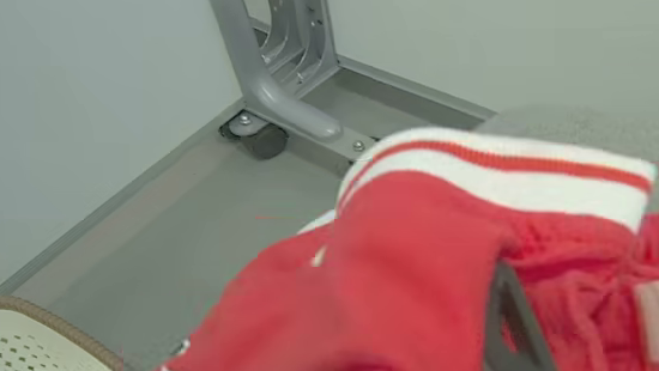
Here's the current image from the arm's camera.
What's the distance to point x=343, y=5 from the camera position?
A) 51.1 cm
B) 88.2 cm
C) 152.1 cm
B) 88.2 cm
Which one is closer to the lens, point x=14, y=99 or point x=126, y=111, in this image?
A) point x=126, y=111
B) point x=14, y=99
B) point x=14, y=99
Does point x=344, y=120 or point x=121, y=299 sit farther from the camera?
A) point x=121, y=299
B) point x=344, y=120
B) point x=344, y=120
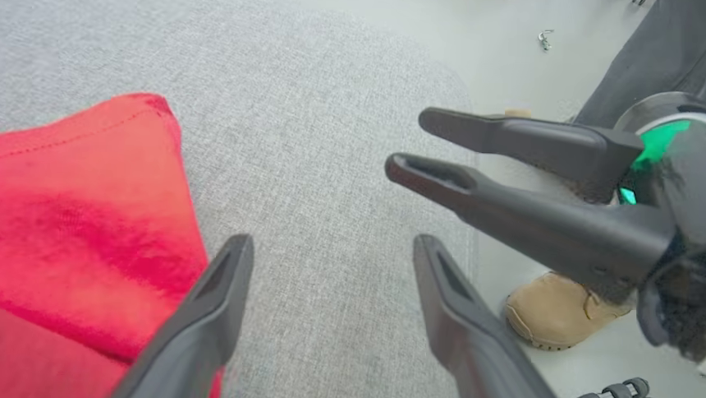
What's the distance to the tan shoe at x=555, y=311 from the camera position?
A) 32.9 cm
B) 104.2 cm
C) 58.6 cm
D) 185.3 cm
C) 58.6 cm
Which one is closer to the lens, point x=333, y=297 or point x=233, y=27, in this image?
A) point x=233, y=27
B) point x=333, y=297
B) point x=333, y=297
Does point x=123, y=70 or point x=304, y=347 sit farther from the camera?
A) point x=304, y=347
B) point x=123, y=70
B) point x=123, y=70
